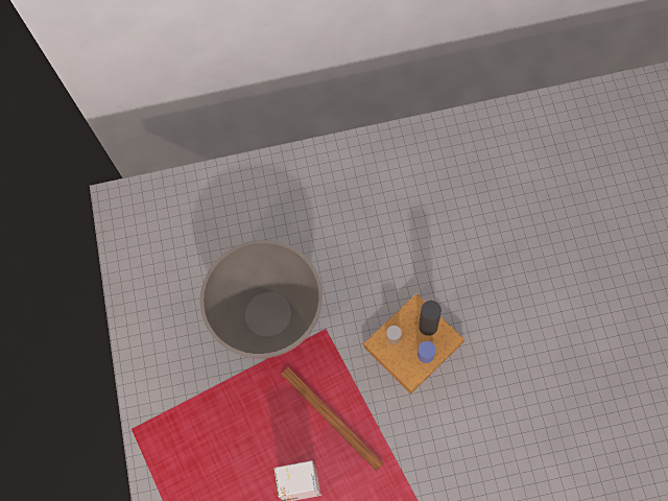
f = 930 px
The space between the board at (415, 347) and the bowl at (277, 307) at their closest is 2.3 in.
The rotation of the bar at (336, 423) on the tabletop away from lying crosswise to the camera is 46°.
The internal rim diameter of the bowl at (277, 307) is 4.6 in.
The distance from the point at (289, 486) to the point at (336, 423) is 3.9 in.
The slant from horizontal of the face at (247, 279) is 53°.
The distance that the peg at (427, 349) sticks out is 0.9 in.
